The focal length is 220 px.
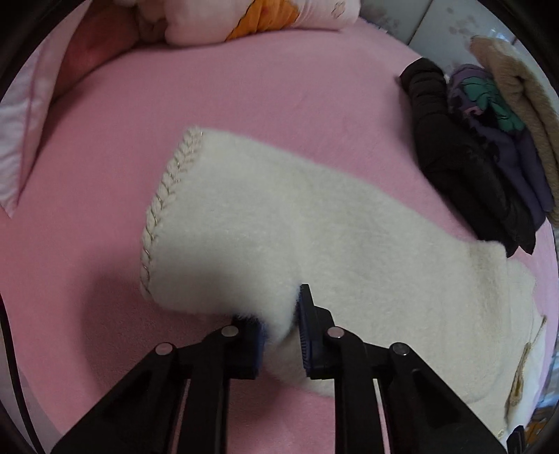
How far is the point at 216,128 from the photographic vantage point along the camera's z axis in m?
0.215

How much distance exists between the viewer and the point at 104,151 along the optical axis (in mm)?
187

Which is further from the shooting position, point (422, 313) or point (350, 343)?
point (422, 313)

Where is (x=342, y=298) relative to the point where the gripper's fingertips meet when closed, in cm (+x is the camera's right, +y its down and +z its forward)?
(5.0, 1.3, 2.8)

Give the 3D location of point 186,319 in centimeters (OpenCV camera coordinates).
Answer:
(-6.3, 5.6, 13.0)

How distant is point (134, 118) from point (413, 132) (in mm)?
430

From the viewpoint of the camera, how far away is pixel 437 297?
16.9 cm

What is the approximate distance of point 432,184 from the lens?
24.5cm

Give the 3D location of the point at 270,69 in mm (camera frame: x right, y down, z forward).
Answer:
(-12, -296, 295)

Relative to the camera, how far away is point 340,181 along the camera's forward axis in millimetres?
200

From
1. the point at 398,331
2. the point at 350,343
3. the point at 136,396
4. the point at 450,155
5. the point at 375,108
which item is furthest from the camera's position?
the point at 375,108

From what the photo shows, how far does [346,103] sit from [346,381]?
352 mm

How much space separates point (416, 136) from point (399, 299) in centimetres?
24.0

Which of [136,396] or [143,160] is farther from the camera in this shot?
[143,160]

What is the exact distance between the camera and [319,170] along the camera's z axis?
0.201 meters

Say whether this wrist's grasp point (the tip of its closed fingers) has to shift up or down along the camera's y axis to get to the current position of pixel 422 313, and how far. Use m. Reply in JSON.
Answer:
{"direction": "down", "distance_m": 0.038}

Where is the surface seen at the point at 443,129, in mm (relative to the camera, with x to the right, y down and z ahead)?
(232, -150, 205)

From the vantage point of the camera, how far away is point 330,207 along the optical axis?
18.5 cm

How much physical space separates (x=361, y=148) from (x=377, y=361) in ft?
0.802

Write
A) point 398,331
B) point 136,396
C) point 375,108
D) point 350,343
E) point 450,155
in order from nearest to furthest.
point 136,396 → point 350,343 → point 398,331 → point 450,155 → point 375,108

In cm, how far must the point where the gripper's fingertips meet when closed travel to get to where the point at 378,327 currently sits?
9.9

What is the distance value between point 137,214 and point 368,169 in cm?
24.4

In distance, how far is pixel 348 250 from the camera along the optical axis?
6.84 inches

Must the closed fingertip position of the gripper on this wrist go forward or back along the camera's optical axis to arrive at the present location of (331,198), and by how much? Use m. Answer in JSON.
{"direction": "forward", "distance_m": 0.059}

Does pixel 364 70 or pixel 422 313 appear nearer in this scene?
pixel 422 313

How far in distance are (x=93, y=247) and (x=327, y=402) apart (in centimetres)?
23.9

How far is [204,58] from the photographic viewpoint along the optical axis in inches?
11.73
